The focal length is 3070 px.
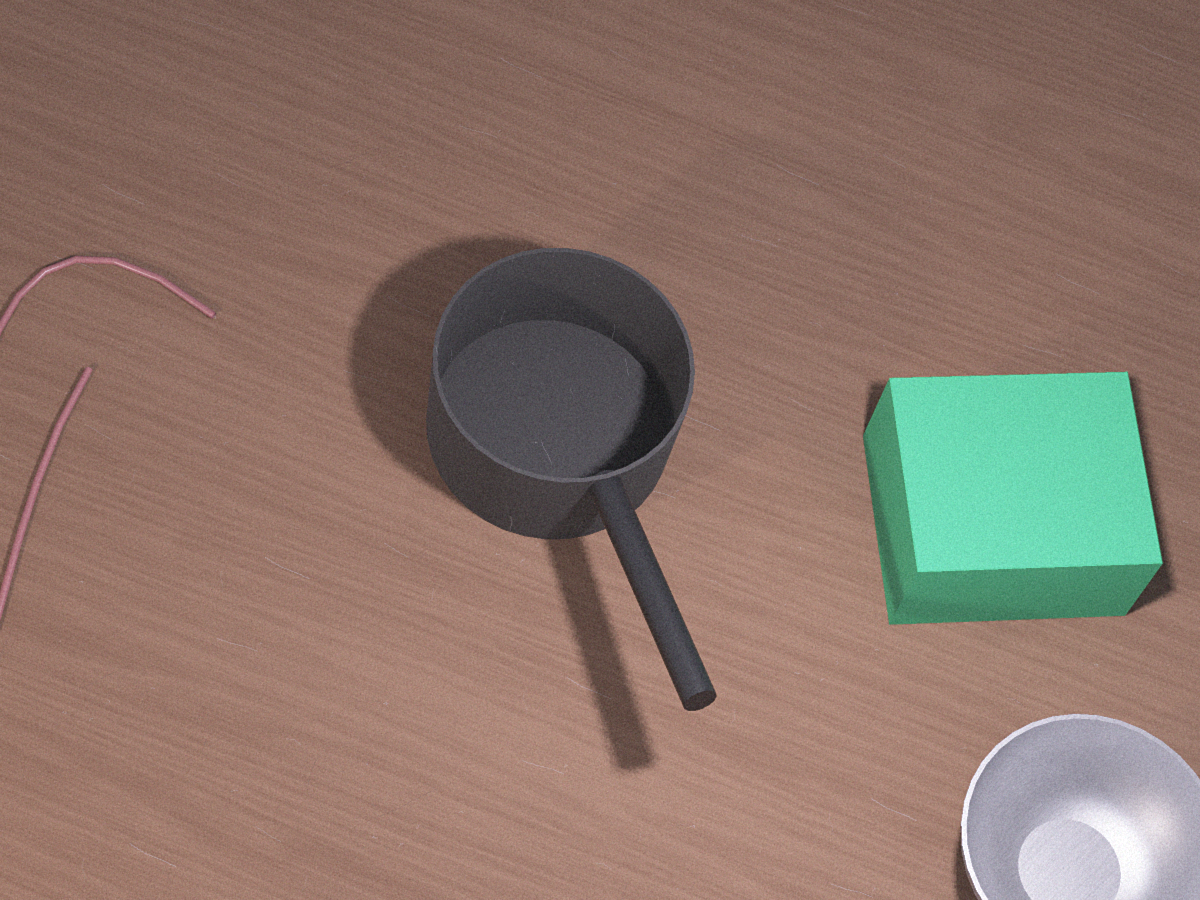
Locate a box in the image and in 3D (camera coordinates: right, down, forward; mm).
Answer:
(1010, 497), at (265, 31, 1980)

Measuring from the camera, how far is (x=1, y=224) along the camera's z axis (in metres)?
2.077

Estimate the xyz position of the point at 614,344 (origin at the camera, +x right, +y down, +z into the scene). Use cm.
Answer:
(1.0, -7.2, 209.1)

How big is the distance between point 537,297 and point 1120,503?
41.0 centimetres

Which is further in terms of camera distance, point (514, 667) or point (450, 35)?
point (450, 35)

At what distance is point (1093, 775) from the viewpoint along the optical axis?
6.496ft

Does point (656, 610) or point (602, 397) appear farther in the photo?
point (602, 397)

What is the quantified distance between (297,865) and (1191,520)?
0.653 meters

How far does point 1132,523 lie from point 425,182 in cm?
54.1

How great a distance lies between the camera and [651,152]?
7.103ft

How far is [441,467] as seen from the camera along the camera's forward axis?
202.4 cm

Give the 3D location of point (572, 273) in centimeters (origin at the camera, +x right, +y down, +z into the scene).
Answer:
(-1.8, -11.7, 203.6)

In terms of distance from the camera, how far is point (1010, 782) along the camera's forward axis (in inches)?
77.42

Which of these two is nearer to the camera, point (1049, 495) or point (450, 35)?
point (1049, 495)

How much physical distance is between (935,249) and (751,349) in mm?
159

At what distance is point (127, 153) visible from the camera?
6.933 feet

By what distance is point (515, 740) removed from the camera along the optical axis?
1962 mm

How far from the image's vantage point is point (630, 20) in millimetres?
2211
